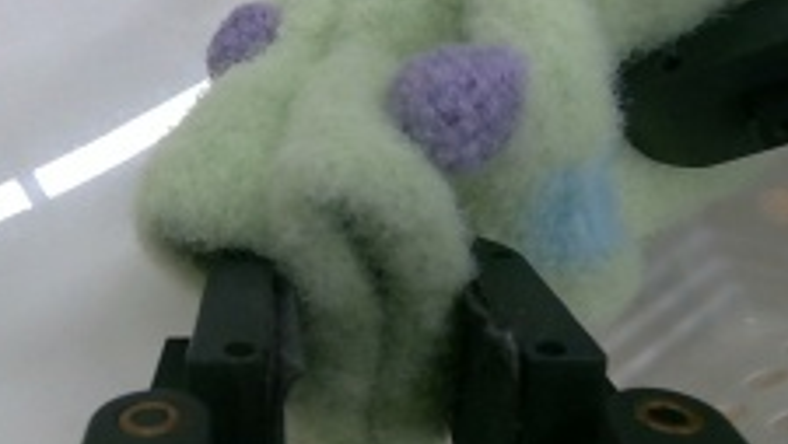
Query: Quick one: is the purple pompom seen at (457, 85) under 3.4 cm wide?
Result: Yes
Query: How far away from the viewer does the purple pompom seen at (457, 85) sit? I need it in centimeters.
Result: About 8.3 cm
